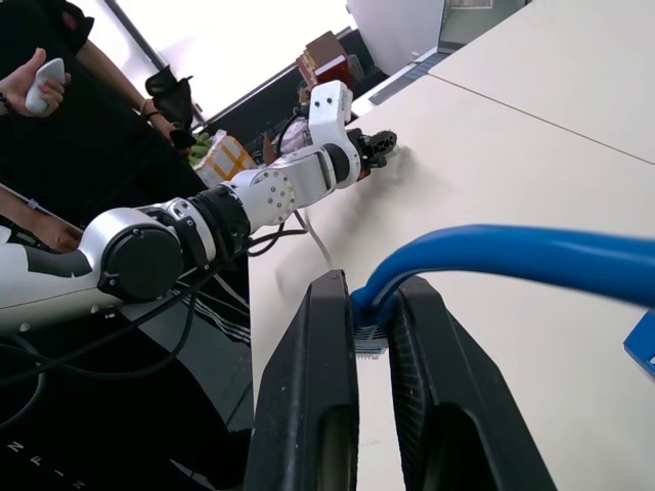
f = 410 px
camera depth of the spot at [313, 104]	474 millimetres
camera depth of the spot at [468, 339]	71 millimetres
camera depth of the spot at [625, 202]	311 millimetres
